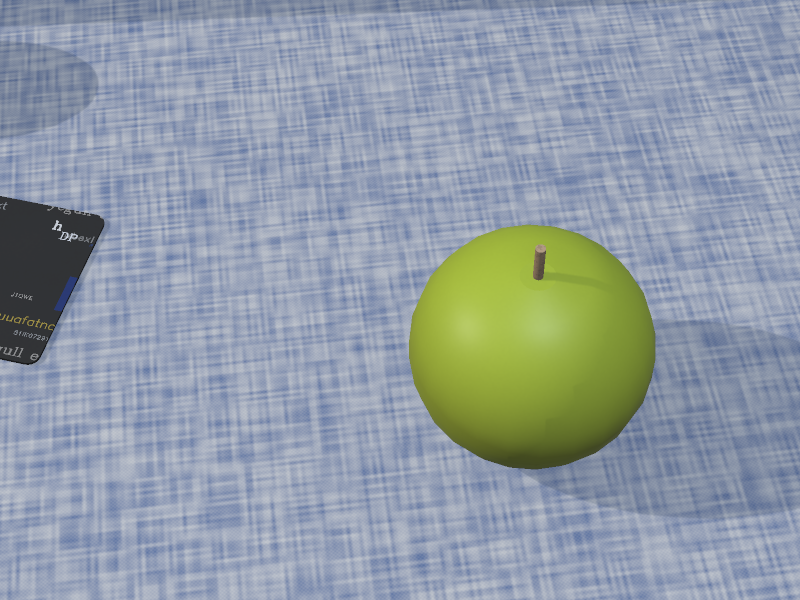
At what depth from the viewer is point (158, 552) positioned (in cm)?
39.2

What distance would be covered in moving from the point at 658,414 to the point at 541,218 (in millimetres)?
73

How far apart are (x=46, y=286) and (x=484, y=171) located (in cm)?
13.1

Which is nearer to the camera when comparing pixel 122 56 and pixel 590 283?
pixel 590 283

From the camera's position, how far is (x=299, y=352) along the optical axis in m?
0.429

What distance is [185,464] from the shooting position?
0.408 m

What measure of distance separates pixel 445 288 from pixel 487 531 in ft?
0.206

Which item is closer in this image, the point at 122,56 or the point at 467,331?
the point at 467,331

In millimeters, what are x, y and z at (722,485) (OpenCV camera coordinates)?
(82, 47, 402)

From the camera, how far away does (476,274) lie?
0.376m

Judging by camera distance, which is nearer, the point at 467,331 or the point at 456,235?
the point at 467,331

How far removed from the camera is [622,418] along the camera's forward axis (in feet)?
1.247

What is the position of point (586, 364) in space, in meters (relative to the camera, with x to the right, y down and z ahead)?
(0.043, 0.015, 0.367)

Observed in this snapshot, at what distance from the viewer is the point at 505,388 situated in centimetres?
36.7

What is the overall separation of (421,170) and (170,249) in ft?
0.254

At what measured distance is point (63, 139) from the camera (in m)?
0.478

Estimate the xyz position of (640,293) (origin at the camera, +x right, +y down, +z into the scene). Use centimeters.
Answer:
(5.8, -0.2, 38.7)

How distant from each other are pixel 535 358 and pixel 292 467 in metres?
0.078

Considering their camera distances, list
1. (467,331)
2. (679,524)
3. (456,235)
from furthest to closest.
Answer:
1. (456,235)
2. (679,524)
3. (467,331)

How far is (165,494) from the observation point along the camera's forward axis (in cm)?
40.2

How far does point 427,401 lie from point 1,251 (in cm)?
14.1

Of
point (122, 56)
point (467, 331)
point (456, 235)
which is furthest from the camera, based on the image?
point (122, 56)

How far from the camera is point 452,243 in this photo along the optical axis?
45.2 centimetres
